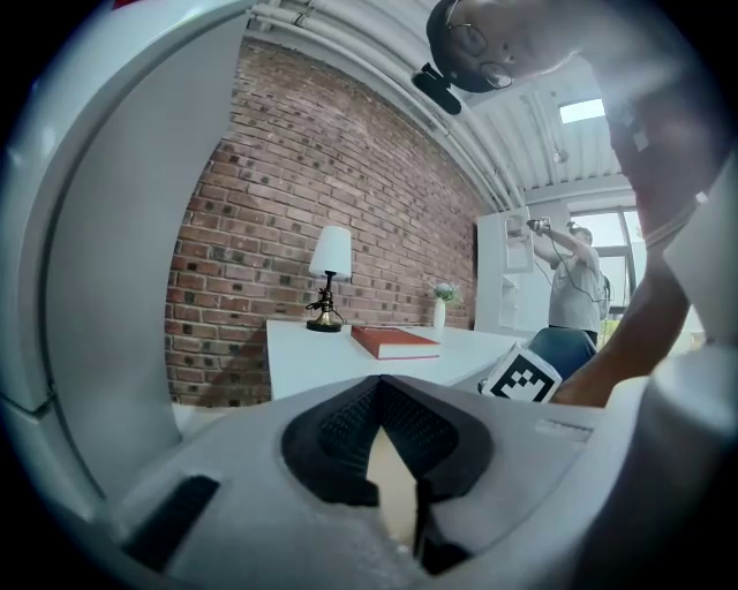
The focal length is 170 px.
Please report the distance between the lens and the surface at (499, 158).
Close to 50.4 inches.

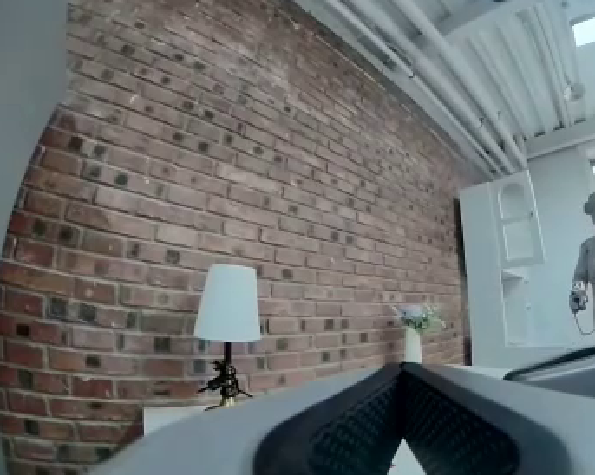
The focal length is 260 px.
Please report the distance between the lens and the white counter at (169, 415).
Close to 23.8 inches.

